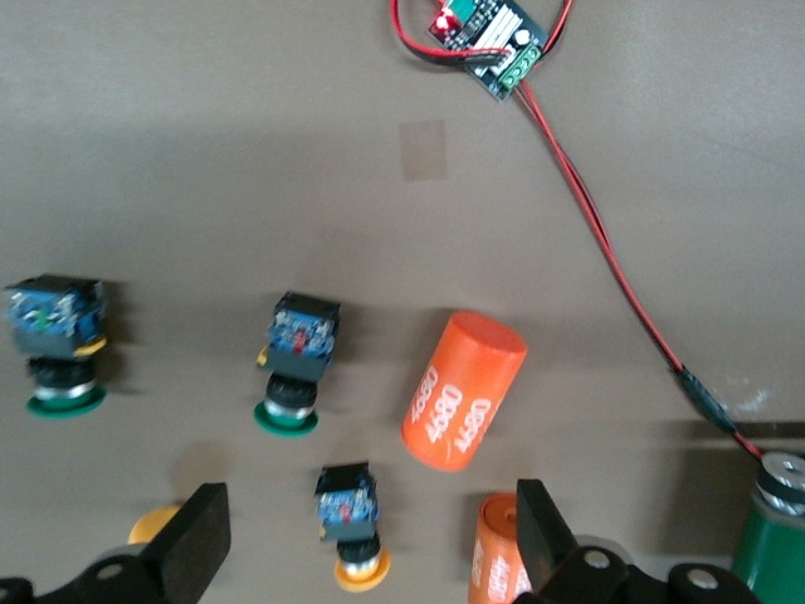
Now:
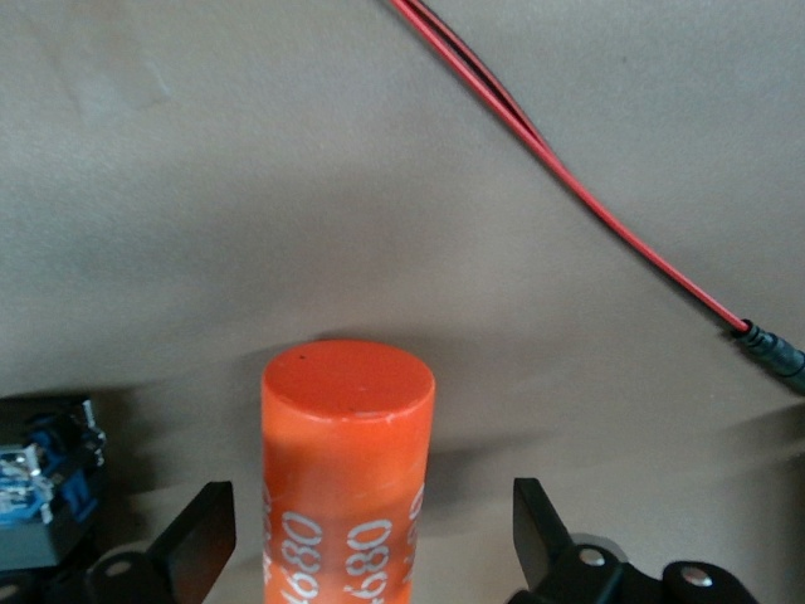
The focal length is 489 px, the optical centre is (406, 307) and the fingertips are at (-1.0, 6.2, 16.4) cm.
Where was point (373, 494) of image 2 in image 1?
[492, 387]
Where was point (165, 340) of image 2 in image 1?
[392, 288]
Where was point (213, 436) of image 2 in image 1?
[393, 343]
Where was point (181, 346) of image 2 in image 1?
[398, 293]
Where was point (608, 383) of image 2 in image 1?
[602, 377]
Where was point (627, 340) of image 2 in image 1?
[619, 357]
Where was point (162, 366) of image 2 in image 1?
[385, 300]
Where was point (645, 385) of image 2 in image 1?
[621, 385]
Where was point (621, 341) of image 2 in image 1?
[616, 357]
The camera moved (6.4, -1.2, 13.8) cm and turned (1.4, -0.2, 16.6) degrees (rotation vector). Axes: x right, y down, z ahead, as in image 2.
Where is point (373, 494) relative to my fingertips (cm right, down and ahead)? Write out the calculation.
In image 1: (492, 387)
Lens distortion: small
With the camera's turn undone = (492, 387) rotated by (-1.4, 0.2, -16.6) degrees = (515, 371)
Shift in x = 515 − 373 = 142 px
Pixels from centre = 515 − 406 = 109 px
Depth = (focal length × move right − pixels from centre × move ahead) ÷ shift = (489 × 6.4 − 109 × 13.8) ÷ 142 = (3129.6 − 1504.2) ÷ 142 = 1625.4 ÷ 142 = 11.4 cm
Right of the camera = (x − centre x) × depth ÷ focal length = (373 − 406) × 11.4 ÷ 489 = -0.8 cm
Down from the camera = (y − centre y) × depth ÷ focal length = (494 − 307) × 11.4 ÷ 489 = 4.4 cm
From the fingertips = (right, down, depth) − fingertips = (-0.8, 4.4, 11.4) − (-1.0, 6.2, 16.4) = (0.2, -1.8, -5.0) cm
If I closed now, would that point be between the fingertips? no
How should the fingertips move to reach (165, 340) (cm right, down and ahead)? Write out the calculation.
In image 1: (392, 288)
Lens distortion: small
With the camera's turn undone = (392, 288) rotated by (-1.4, 0.2, -16.6) degrees = (391, 304)
Shift in x = 391 − 165 = 226 px
Pixels from centre = 391 − 406 = -15 px
Depth = (focal length × move right − pixels from centre × move ahead) ÷ shift = (489 × 6.4 − (-15) × 13.8) ÷ 226 = (3129.6 − (-207)) ÷ 226 = 3336.6 ÷ 226 = 14.8 cm
Right of the camera = (x − centre x) × depth ÷ focal length = (165 − 406) × 14.8 ÷ 489 = -7.3 cm
Down from the camera = (y − centre y) × depth ÷ focal length = (340 − 307) × 14.8 ÷ 489 = 1.0 cm
From the fingertips = (right, down, depth) − fingertips = (-7.3, 1.0, 14.8) − (-1.0, 6.2, 16.4) = (-6.3, -5.2, -1.6) cm
If I closed now, would that point be between the fingertips? no
